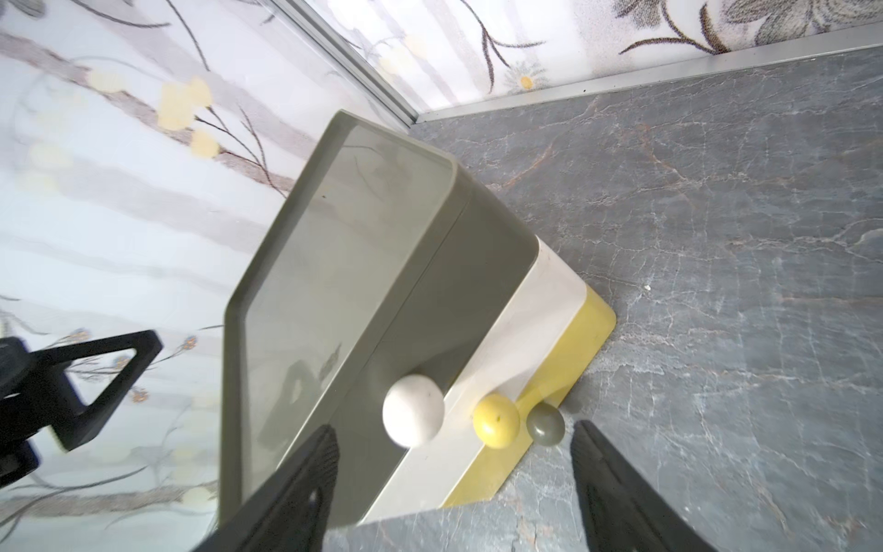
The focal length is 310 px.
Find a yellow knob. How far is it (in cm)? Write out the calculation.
Position in the image: (495, 416)
Endpoints: (480, 438), (514, 403)
Size in the image = sqrt((514 - 480)**2 + (438 - 403)**2) = 49 px
Real size ~ 2.7 cm
Distance from the camera = focal length * real size / size in the image = 310 * 2.7 / 49 = 17.1 cm
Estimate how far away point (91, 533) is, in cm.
50.8
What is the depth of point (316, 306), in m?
0.18
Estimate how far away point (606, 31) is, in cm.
33.9
